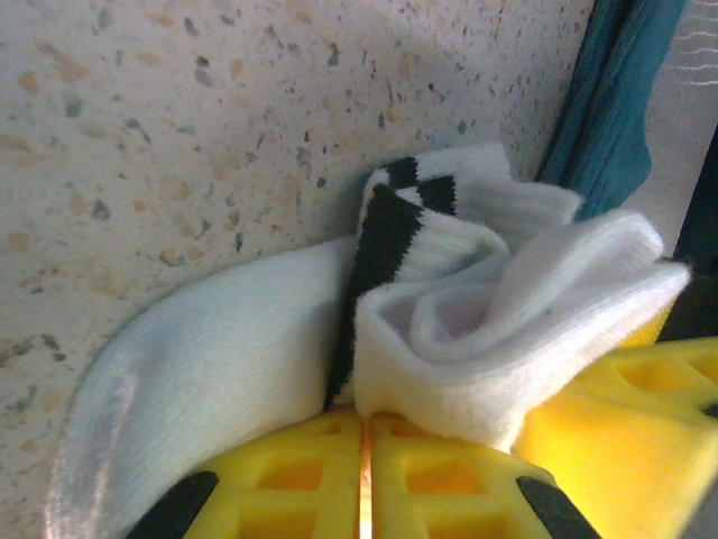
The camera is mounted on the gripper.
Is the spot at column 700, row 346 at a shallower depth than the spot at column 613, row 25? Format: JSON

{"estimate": true}

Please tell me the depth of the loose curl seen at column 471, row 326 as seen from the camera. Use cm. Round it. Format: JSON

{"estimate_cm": 7}

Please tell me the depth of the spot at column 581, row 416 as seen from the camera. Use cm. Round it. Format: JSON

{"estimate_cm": 8}

